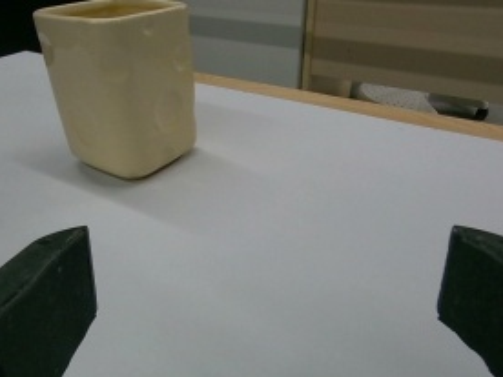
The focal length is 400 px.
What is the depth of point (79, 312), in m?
0.09
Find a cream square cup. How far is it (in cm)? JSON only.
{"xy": [113, 40], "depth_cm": 22.9}
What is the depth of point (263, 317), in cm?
18.7
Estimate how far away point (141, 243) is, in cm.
23.4
